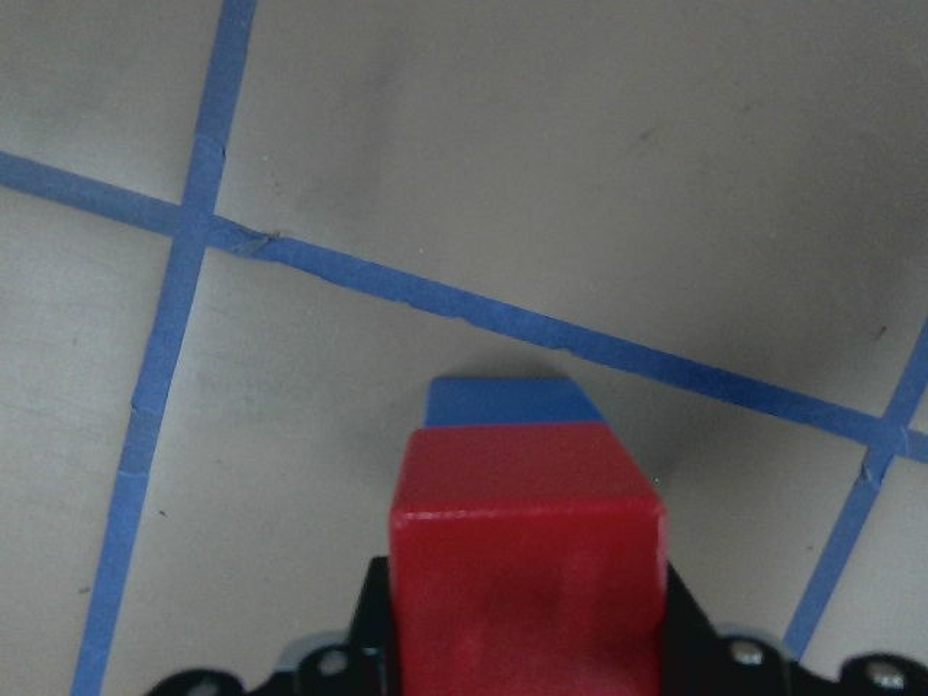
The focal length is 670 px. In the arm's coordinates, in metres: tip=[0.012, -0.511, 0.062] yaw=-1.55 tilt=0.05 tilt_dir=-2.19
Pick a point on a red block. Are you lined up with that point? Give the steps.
Red block: at (529, 550)
Where the gripper would land: (516, 590)
Gap right in the picture: about -0.001 m
Gap up in the picture: about 0.026 m
Picture right, in the arm's axes = (cos(yaw), sin(yaw)) = (cos(-1.55), sin(-1.55)) = (0.021, -1.000)
Picture up, in the arm's axes = (-sin(yaw), cos(yaw)) = (1.000, 0.021)
Move = gap right * picture right + gap up * picture up = -0.001 * (0.021, -1.000) + 0.026 * (1.000, 0.021) = (0.026, 0.002) m
Goal = tip + move = (0.012, -0.511) + (0.026, 0.002) = (0.038, -0.509) m
Length of the move = sqrt(0.026^2 + 0.002^2) = 0.026 m
Lined up (within 0.02 m)? 0.026 >= 0.02, so no
